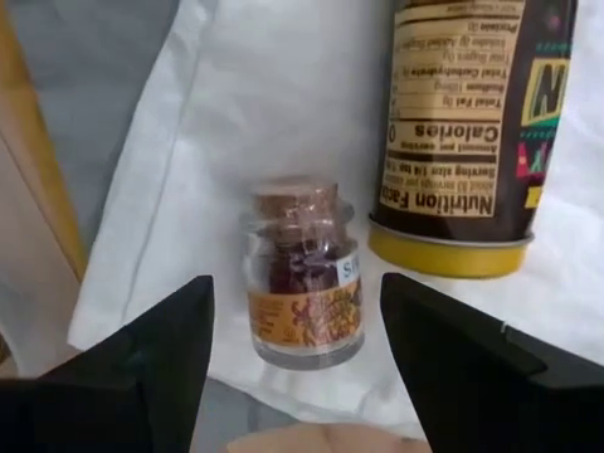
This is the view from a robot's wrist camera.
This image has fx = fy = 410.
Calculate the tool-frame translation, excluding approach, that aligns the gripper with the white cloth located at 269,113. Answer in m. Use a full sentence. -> Aligning the claw with the white cloth located at 269,113 in the gripper's frame takes 0.006 m to the left and 0.043 m up.
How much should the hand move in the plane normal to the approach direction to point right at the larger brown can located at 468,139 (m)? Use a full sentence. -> To line the gripper up with the larger brown can located at 468,139 in its own frame, it should move 0.047 m to the right and 0.039 m up.
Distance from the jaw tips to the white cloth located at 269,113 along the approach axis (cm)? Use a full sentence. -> In the pointing direction, the distance still to close between the jaws and the white cloth located at 269,113 is 5.1 cm.
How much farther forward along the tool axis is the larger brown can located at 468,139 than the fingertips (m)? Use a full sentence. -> The gripper's remaining advance to be level with the larger brown can located at 468,139 is 0.016 m.
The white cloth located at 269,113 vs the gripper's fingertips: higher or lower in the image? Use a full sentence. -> In the image, the white cloth located at 269,113 appears higher than the gripper's fingertips.
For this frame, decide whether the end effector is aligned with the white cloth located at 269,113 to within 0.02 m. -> no
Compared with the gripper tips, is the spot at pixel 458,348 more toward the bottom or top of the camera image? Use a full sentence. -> The spot at pixel 458,348 is closer to the bottom edge than the gripper tips.
